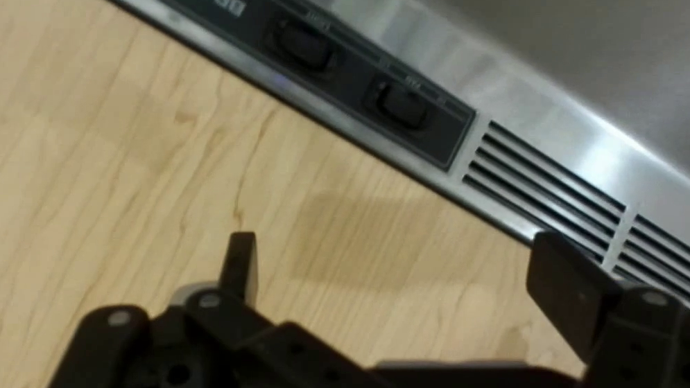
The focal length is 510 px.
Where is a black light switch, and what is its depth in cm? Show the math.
Location: (403, 105)
Opposite edges: (379, 94), (425, 117)
Size in pixels = √((425 − 379)² + (117 − 94)²) = 51 px
Real size ≈ 2.1 cm
Distance from the camera = focal length × real size ÷ size in pixels = 510 × 2.1 ÷ 51 = 21.0 cm
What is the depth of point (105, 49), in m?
0.186
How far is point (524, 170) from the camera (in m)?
0.224
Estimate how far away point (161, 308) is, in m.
0.193
